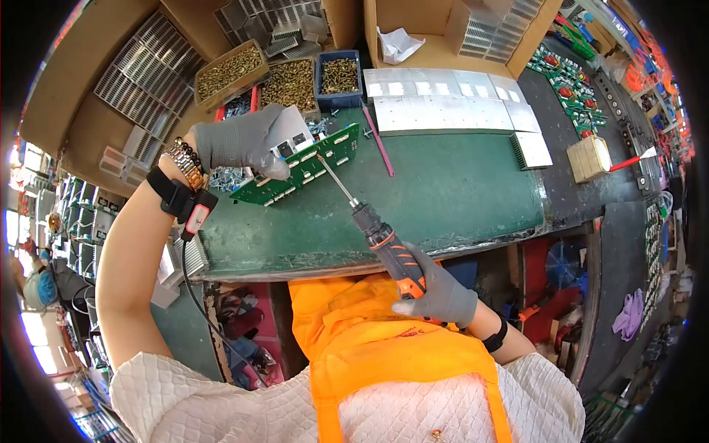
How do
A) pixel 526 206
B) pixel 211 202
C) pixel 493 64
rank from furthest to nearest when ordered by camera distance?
pixel 493 64 > pixel 526 206 > pixel 211 202

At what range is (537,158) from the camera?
0.381 m

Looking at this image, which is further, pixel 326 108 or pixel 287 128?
pixel 326 108

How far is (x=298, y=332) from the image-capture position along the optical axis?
0.485m

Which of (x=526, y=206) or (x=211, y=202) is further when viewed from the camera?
(x=526, y=206)

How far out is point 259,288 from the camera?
77.9cm

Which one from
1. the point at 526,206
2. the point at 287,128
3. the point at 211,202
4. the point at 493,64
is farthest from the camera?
the point at 493,64

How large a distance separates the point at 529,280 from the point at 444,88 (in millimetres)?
878

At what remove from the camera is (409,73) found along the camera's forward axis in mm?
428

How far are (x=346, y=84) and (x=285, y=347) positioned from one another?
911 mm

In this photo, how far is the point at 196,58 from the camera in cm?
41.9

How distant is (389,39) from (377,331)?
2.159 ft

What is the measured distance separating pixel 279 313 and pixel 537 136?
39.78 inches

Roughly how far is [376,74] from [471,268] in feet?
1.752

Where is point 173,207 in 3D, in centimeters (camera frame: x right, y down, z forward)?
(-19.4, -0.7, 18.5)

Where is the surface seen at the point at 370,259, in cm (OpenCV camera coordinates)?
(2.7, 8.1, 39.5)

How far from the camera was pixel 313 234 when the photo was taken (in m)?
0.404

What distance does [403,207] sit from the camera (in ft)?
1.333

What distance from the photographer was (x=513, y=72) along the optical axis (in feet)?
1.395

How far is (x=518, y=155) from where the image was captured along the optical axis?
406 mm

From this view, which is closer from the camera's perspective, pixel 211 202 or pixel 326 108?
pixel 211 202

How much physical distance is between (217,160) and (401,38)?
0.537 metres

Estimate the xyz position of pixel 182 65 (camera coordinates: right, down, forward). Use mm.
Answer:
(-467, -403, 378)
